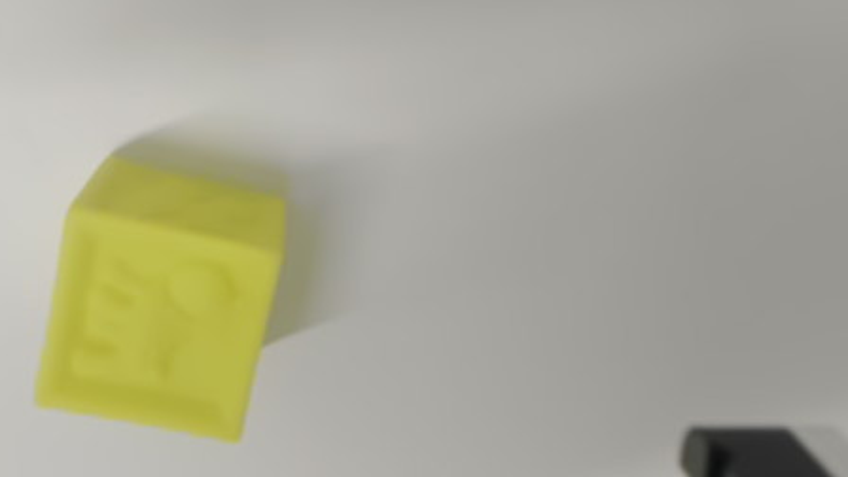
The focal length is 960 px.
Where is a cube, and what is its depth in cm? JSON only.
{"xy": [171, 256], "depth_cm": 23.8}
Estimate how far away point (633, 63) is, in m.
0.28
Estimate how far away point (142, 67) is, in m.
0.27
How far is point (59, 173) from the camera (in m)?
0.28
